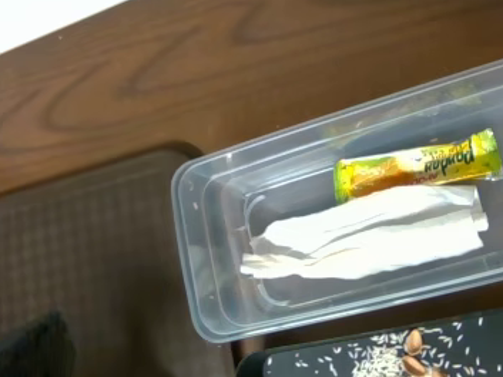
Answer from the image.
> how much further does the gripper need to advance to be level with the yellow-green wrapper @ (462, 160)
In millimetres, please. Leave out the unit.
268
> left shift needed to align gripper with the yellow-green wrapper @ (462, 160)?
No
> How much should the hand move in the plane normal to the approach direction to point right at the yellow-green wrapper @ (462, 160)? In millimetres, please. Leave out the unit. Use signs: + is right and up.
(130, -62)
